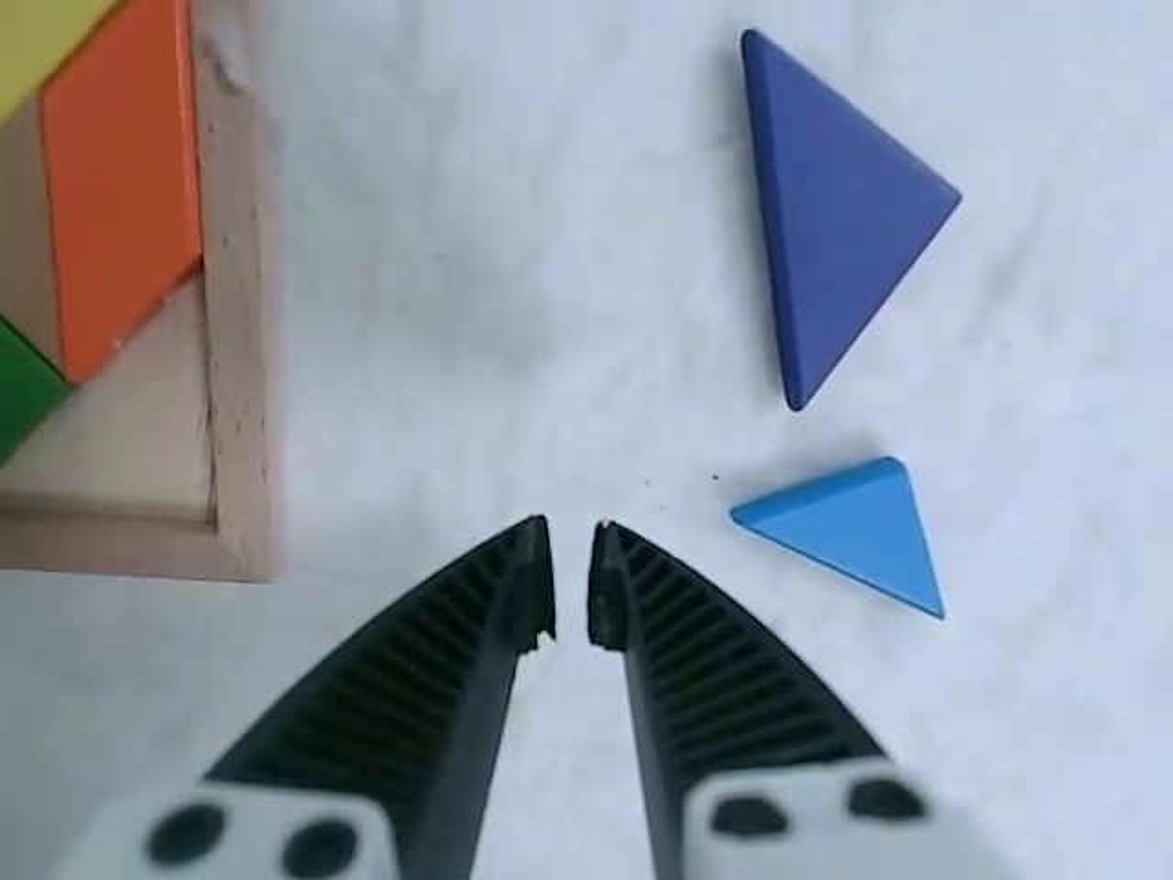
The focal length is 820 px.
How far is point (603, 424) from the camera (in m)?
0.163
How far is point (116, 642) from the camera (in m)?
0.171
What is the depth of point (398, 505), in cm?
16.5
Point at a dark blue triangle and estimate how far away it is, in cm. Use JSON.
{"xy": [834, 204], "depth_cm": 14.8}
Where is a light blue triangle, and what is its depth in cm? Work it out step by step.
Pixel: (853, 532)
Edges: (834, 569), (886, 458)
Span in the image = sqrt((886 - 834)**2 + (569 - 458)**2) = 123 px
True span ~ 2.4 cm
Distance from the camera = focal length * true span / span in the image = 820 * 2.4 / 123 = 16.0 cm
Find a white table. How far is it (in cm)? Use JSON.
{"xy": [460, 275], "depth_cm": 15.6}
